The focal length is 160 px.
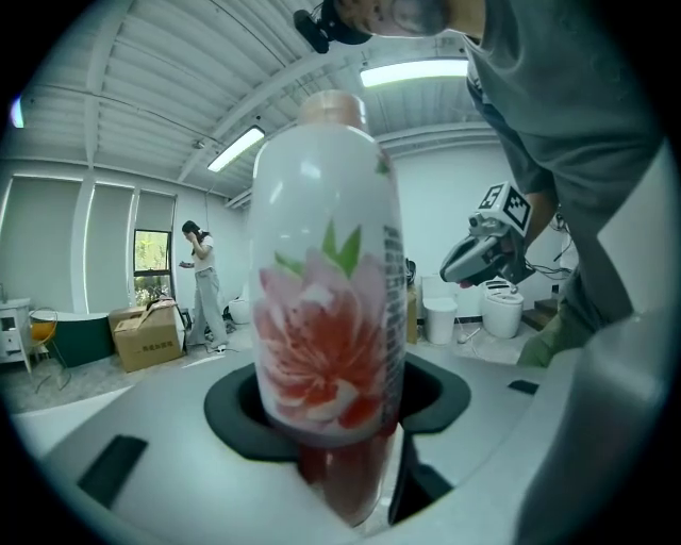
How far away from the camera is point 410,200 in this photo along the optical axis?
2.050m

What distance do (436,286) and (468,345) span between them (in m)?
0.771

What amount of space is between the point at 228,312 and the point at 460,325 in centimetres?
414.0

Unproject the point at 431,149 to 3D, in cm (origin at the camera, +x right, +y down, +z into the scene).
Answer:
(134.4, -177.7, 184.3)

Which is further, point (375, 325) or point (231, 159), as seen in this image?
point (231, 159)

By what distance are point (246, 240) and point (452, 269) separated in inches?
164.44

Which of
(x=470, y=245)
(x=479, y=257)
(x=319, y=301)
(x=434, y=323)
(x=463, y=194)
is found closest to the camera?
(x=319, y=301)

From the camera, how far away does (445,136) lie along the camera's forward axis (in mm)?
1509

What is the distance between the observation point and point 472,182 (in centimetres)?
165.0

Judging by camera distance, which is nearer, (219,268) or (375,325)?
(375,325)

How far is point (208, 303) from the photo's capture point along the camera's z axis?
1.634 metres

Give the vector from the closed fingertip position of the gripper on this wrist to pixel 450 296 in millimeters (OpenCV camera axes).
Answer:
(1388, 282, 1671)

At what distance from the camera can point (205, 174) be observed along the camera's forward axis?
227.0cm

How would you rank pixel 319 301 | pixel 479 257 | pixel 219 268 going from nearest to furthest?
pixel 319 301
pixel 479 257
pixel 219 268

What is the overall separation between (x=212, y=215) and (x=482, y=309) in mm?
4989

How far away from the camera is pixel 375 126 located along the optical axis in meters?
1.825

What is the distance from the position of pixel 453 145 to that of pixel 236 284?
187.51 inches

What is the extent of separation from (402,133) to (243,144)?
6.668 ft

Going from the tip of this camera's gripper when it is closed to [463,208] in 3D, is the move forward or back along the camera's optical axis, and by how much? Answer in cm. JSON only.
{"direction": "forward", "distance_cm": 164.0}

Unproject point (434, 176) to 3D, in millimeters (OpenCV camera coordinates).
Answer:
(1325, -1319, 1872)

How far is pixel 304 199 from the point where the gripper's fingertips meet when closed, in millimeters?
100

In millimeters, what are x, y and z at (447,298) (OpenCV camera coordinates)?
(1289, 345, 1704)

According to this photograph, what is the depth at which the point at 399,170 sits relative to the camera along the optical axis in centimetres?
206.9

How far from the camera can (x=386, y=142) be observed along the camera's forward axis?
5.909 feet

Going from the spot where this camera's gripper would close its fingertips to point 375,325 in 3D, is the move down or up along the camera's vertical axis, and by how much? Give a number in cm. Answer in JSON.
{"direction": "up", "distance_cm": 3.5}

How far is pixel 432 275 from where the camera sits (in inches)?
72.72
